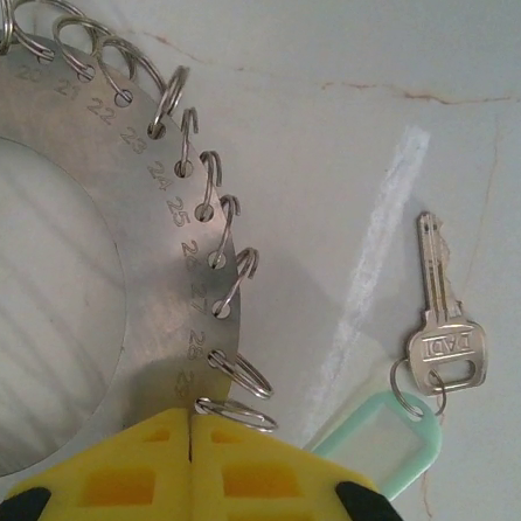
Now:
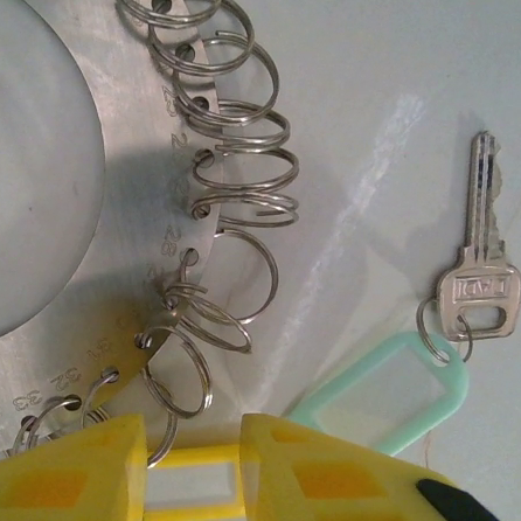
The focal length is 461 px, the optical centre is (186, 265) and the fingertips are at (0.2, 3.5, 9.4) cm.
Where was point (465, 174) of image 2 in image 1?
[416, 249]
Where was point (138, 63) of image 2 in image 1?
[143, 186]
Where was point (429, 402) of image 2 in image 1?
[410, 454]
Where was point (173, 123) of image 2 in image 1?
[182, 232]
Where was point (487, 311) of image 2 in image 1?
[459, 364]
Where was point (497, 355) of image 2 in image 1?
[473, 403]
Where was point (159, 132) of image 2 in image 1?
[170, 242]
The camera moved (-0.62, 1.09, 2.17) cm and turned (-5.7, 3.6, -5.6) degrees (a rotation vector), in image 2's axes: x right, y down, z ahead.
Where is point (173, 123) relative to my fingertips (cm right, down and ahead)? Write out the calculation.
Same point in image 1: (182, 232)
Lens distortion: small
Corrected for the turn = (182, 232) rotated by (5.7, -3.6, 5.6) degrees = (158, 184)
Disparity in y = 184 - 123 = 61 px
Pixels from centre = 184 - 265 = -81 px
Depth = (focal length * move down - pixels from centre * move ahead) / disparity = (461 * 1.09 - (-81) * 2.17) / 61 = (502.49 - (-175.77)) / 61 = 678.26 / 61 = 11.1 cm
Right of the camera = (x - centre x) * depth / focal length = (173 - 186) * 11.1 / 461 = -0.3 cm
Down from the camera = (y - centre y) * depth / focal length = (123 - 265) * 11.1 / 461 = -3.4 cm
Offset = (right, down, depth) - fingertips = (-0.3, -3.4, 11.1) - (0.2, 3.5, 9.4) = (-0.5, -6.9, 1.7) cm
Between the fingers? no
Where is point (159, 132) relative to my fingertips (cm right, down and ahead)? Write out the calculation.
Same point in image 1: (170, 242)
Lens distortion: small
Corrected for the turn = (170, 242) rotated by (5.7, -3.6, 5.6) degrees = (145, 193)
Disparity in y = 193 - 132 = 61 px
Pixels from centre = 193 - 265 = -72 px
Depth = (focal length * move down - pixels from centre * move ahead) / disparity = (461 * 1.09 - (-72) * 2.17) / 61 = (502.49 - (-156.24)) / 61 = 658.73 / 61 = 10.8 cm
Right of the camera = (x - centre x) * depth / focal length = (159 - 186) * 10.8 / 461 = -0.6 cm
Down from the camera = (y - centre y) * depth / focal length = (132 - 265) * 10.8 / 461 = -3.1 cm
Offset = (right, down, depth) - fingertips = (-0.6, -3.1, 10.8) - (0.2, 3.5, 9.4) = (-0.8, -6.6, 1.4) cm
Between the fingers? no
